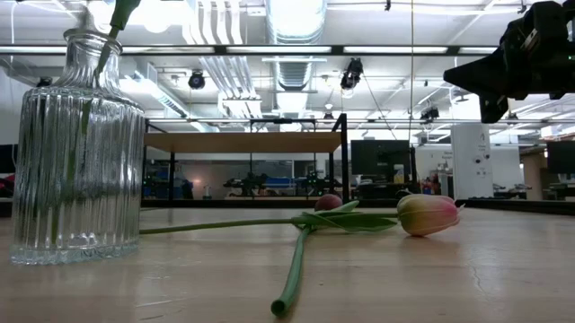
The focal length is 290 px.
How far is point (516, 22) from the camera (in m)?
0.40
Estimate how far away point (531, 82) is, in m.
0.38
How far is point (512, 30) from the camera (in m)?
0.42
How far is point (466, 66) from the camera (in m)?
0.41
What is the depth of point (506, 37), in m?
0.43
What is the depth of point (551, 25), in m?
0.32
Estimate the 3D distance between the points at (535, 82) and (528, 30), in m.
0.08
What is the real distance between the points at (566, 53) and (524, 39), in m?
0.05
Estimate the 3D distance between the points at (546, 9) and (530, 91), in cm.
10.8
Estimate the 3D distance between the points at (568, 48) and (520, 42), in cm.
5.3
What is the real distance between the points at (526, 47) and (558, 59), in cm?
5.0
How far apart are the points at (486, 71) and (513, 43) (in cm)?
7.8
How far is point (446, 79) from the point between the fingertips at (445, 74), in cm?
0.7
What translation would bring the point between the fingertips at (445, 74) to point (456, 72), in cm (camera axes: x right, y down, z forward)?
1.0, 0.0, -1.1
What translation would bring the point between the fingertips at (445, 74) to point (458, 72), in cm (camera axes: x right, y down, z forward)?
1.2, 0.0, -1.3
